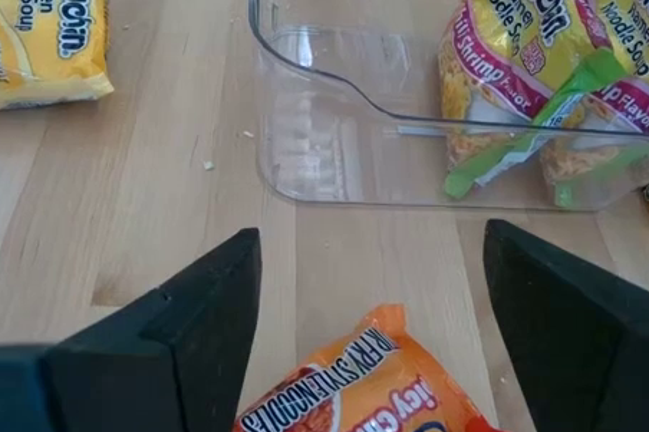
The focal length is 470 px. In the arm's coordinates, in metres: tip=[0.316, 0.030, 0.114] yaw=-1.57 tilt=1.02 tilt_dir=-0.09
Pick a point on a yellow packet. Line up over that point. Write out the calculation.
Yellow packet: pixel (2, 38)
Where the gripper would land: (311, 367)
Gap right in the image ≈ -0.166 m
Gap up in the image ≈ 0.152 m
Image right, in the arm's axes = (cos(yaw), sin(yaw)) = (cos(-1.57), sin(-1.57)) = (0.001, -1.000)
Image up, in the arm's axes = (-sin(yaw), cos(yaw)) = (1.000, 0.001)
Move = gap right × image right + gap up × image up = -0.166 × (0.001, -1.000) + 0.152 × (1.000, 0.001) = (0.152, 0.166) m
New position = tip + move = (0.316, 0.030) + (0.152, 0.166) = (0.468, 0.196) m
Distance to move = √(0.152² + 0.166²) = 0.225 m
Lined up already (within 0.02 m)? 0.225 ≥ 0.02, so no
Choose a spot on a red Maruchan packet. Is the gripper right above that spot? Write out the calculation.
Red Maruchan packet: pixel (369, 388)
Where the gripper would land: (311, 367)
Gap right in the image ≈ 0.021 m
Gap up in the image ≈ -0.009 m
Image right, in the arm's axes = (cos(yaw), sin(yaw)) = (cos(-1.57), sin(-1.57)) = (0.001, -1.000)
Image up, in the arm's axes = (-sin(yaw), cos(yaw)) = (1.000, 0.001)
Move = gap right × image right + gap up × image up = 0.021 × (0.001, -1.000) + (-0.009) × (1.000, 0.001) = (-0.009, -0.021) m
New position = tip + move = (0.316, 0.030) + (-0.009, -0.021) = (0.307, 0.009) m
Distance to move = √((-0.009)² + (-0.021)²) = 0.023 m
Lined up (within 0.02 m)? 0.023 ≥ 0.02, so no
